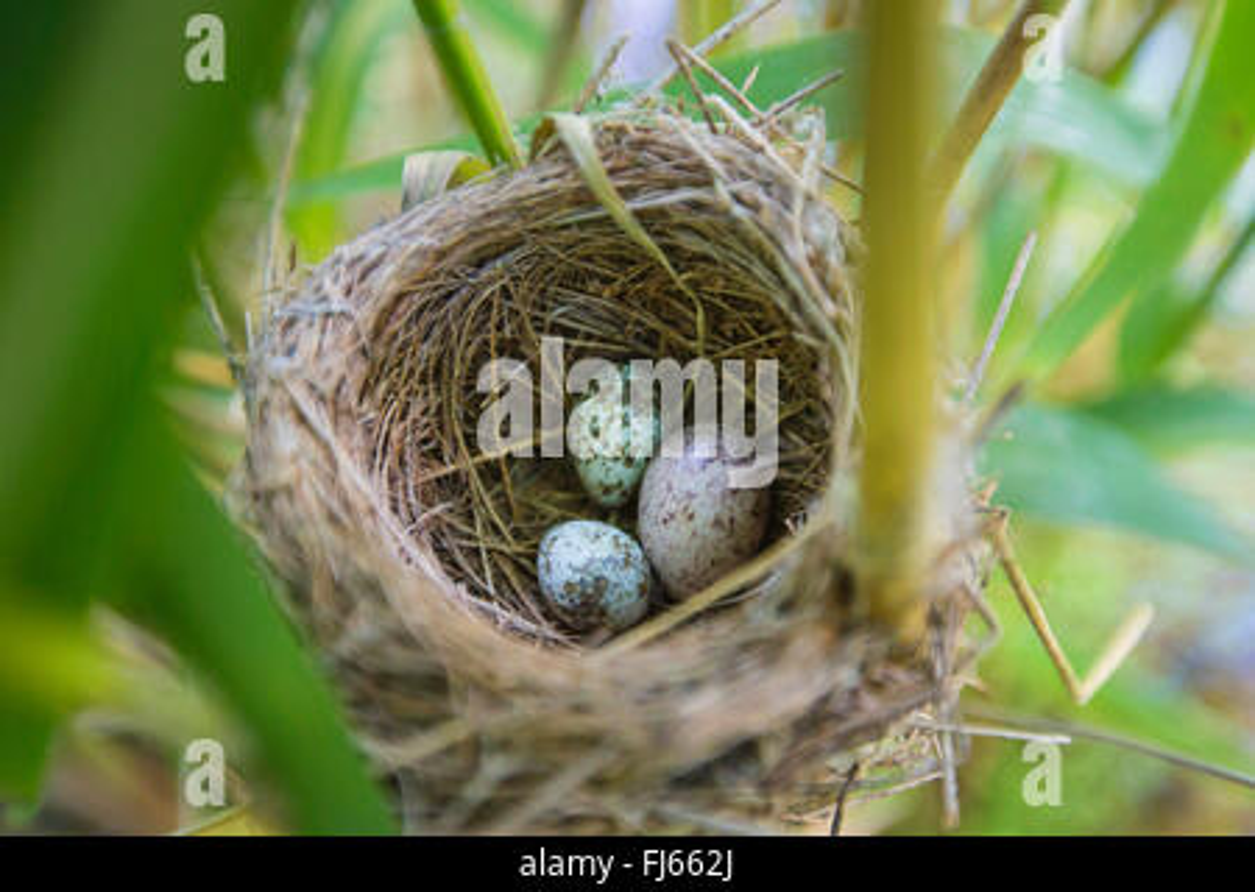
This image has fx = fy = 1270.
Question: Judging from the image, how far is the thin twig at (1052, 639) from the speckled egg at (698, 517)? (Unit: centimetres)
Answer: 6

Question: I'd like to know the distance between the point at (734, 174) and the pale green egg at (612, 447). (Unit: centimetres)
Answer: 5

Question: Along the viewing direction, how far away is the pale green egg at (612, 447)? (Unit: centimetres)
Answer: 19

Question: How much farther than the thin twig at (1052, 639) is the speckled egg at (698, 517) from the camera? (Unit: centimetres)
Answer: 4

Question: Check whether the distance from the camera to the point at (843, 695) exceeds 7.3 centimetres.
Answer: Yes.

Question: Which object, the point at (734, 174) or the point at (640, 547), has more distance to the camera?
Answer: point at (640, 547)

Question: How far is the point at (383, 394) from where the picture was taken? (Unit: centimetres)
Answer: 17

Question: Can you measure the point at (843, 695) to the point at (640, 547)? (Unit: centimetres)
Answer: 7

